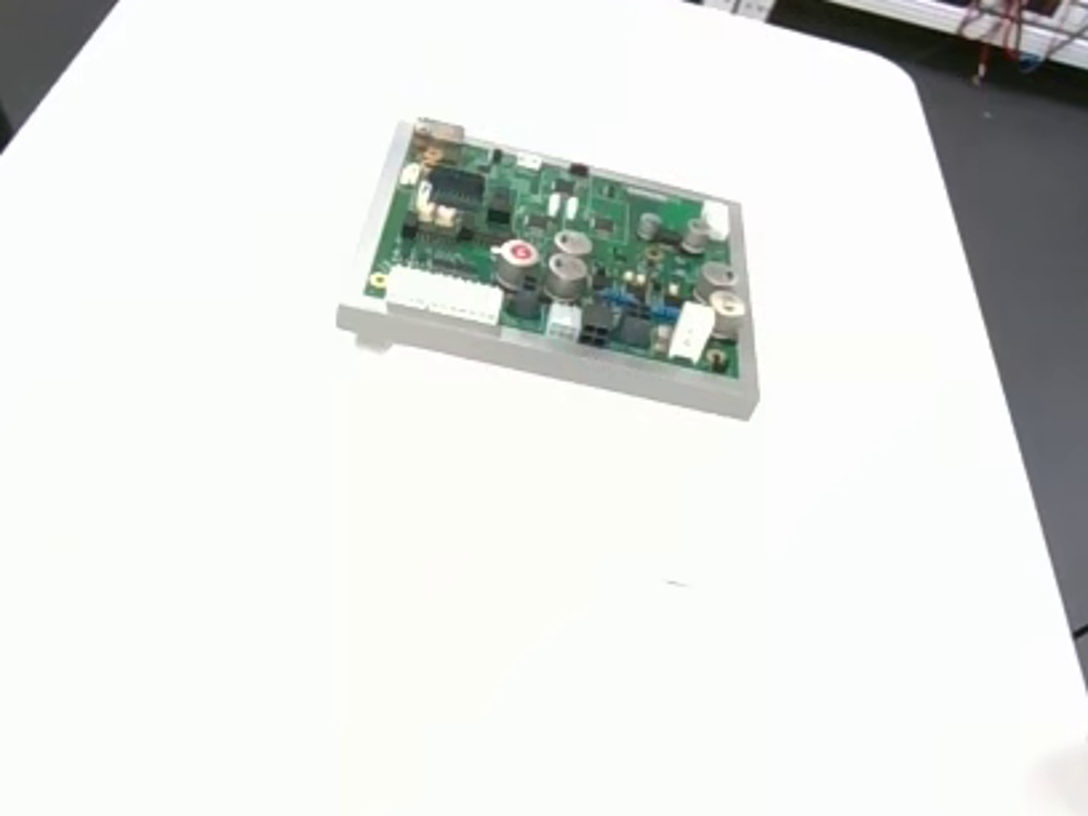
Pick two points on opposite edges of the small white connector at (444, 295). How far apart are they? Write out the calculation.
Actual size: about 5.2 cm
Edge pixels: (387, 284), (499, 306)
Apparent size = sqrt((499 - 387)^2 + (306 - 284)^2) = 114 px
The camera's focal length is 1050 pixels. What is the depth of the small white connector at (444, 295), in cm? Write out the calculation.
Depth = focal length * actual size / apparent size = 1050 * 5.2 / 114 = 47.9 cm
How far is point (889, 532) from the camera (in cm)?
67.4
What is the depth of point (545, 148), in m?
0.86
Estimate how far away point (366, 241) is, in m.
0.50
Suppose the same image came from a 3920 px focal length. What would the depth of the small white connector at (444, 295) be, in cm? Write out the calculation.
Depth = focal length * actual size / apparent size = 3920 * 5.2 / 114 = 178.8 cm
